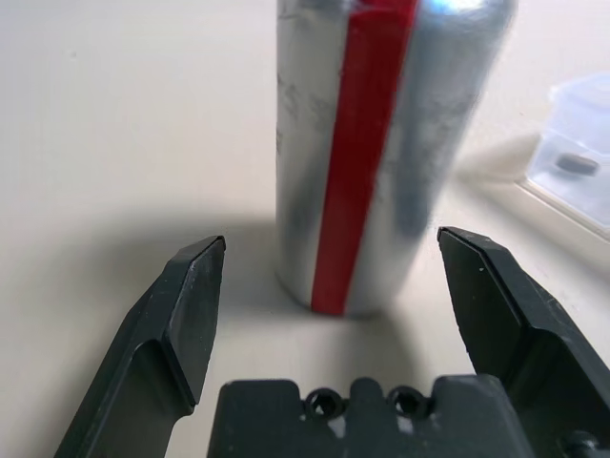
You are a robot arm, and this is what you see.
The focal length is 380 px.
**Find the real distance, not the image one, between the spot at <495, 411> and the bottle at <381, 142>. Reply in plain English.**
Straight-line distance, the spot at <495, 411> to the bottle at <381, 142>: 0.061 m.

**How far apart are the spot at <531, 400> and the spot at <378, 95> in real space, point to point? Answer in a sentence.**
The real-world distance between the spot at <531, 400> and the spot at <378, 95> is approximately 0.075 m.

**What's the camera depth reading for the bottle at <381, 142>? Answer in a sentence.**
The bottle at <381, 142> lies at roughly 0.091 m from the camera.

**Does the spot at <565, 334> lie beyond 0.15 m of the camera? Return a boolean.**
False

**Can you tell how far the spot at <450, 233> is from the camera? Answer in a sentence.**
Measured from the camera, the spot at <450, 233> is 0.119 m away.

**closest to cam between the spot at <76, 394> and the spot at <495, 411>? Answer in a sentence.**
Comparing the spot at <76, 394> with the spot at <495, 411>, the nearer to the camera is the spot at <495, 411>.

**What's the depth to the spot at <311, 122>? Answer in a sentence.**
The distance between the lens and the spot at <311, 122> is 0.093 m.

